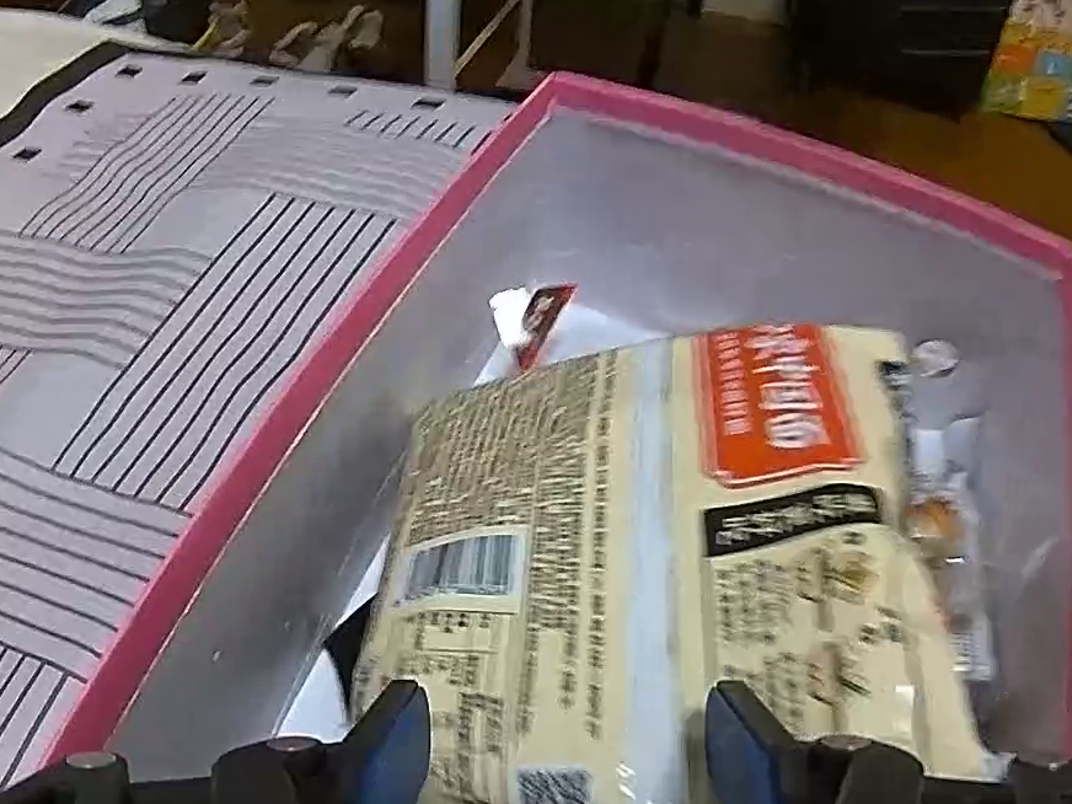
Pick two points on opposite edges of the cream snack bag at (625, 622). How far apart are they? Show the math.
True size ≈ 12.7 cm
Endpoints: (354, 681), (931, 557)
Size in pixels = √((931 − 354)² + (681 − 557)²) = 590 px
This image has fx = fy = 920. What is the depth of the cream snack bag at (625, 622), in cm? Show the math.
Distance = focal length × true size ÷ size in pixels = 920 × 12.7 ÷ 590 = 19.8 cm
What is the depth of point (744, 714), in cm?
13.0
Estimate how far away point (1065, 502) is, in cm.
23.9
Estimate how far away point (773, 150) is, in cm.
30.4
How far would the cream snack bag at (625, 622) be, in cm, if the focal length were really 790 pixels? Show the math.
Distance = focal length × true size ÷ size in pixels = 790 × 12.7 ÷ 590 = 17.0 cm
